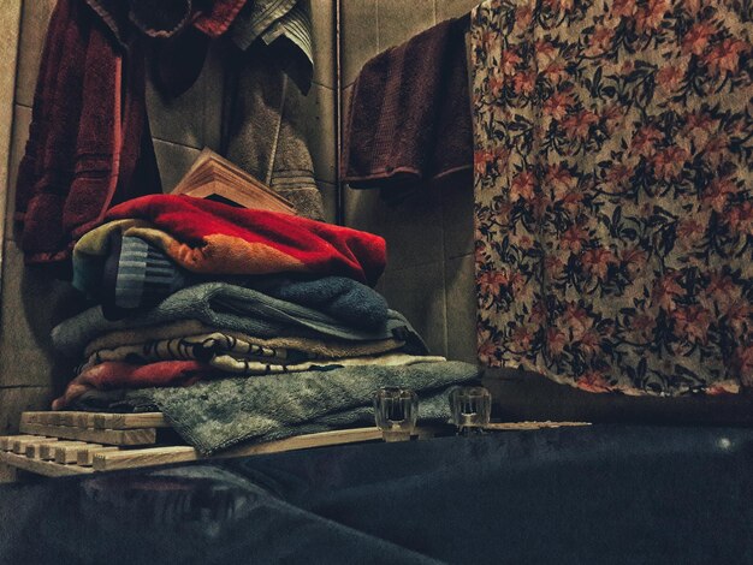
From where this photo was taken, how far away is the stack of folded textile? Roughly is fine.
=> 88 cm
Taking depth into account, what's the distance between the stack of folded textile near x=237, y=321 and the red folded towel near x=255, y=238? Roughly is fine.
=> 11 cm
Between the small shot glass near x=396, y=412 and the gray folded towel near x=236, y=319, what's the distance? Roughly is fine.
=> 20 cm
